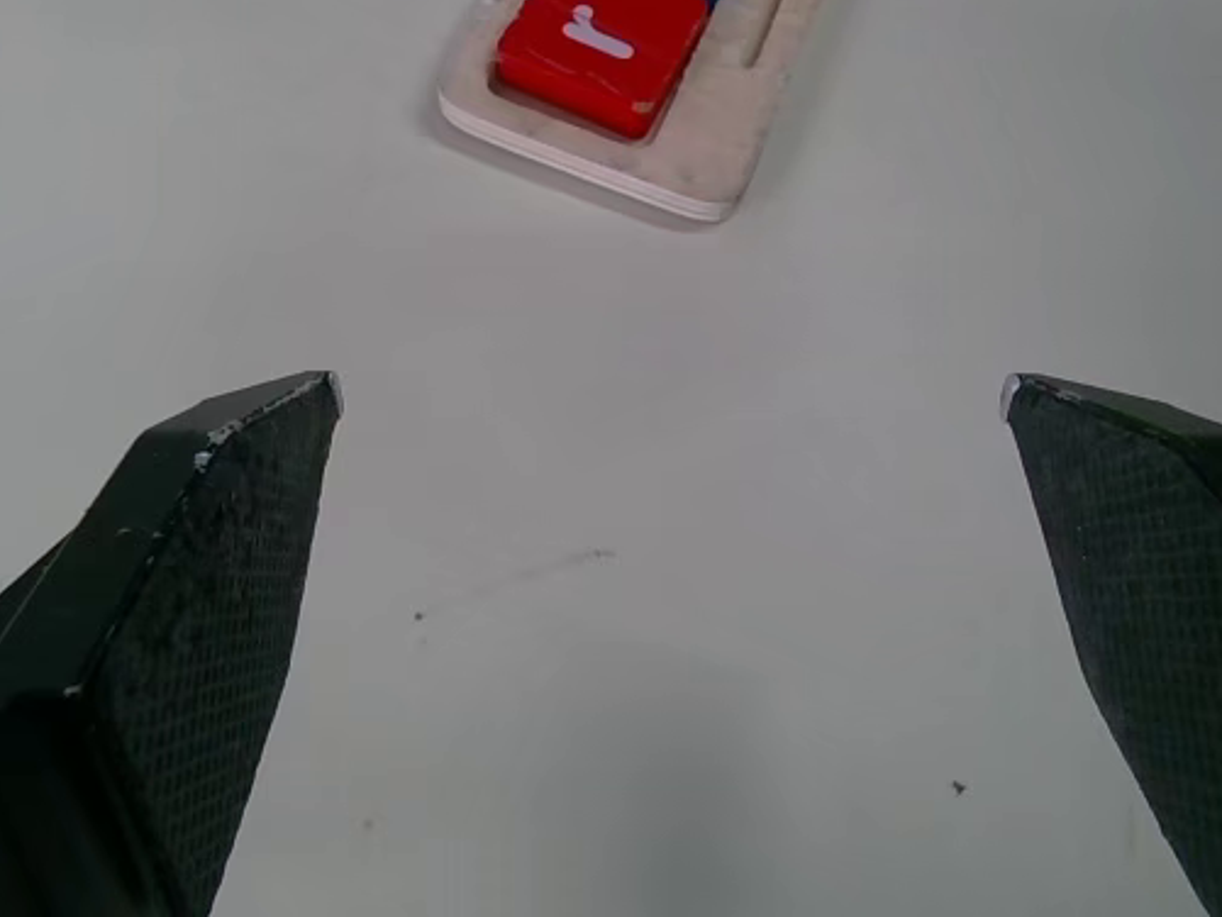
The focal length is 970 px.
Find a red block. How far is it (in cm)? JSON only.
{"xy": [601, 40], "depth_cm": 17.0}
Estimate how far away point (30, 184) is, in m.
0.155
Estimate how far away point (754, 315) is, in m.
0.160
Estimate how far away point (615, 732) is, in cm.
13.1
